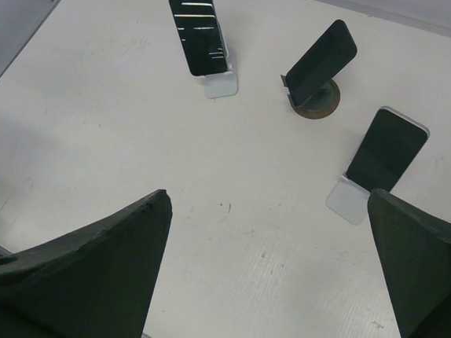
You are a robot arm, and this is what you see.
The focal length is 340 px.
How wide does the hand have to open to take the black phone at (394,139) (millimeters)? 68
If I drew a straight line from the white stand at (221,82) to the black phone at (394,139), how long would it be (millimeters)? 361
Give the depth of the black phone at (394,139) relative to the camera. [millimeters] 440
